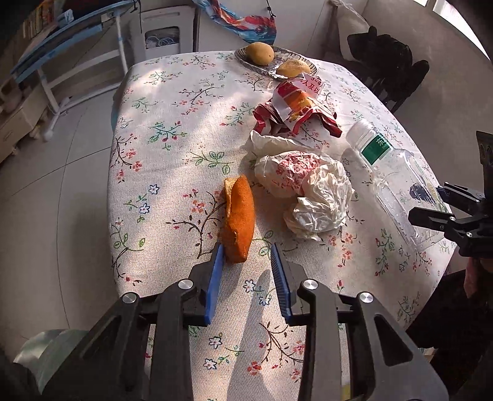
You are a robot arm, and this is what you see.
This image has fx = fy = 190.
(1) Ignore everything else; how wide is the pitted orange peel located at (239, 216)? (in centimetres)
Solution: 2.1 centimetres.
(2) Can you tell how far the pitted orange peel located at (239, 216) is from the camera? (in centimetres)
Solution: 11.9 centimetres.
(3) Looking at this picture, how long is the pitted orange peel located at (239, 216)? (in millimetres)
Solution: 64 millimetres.
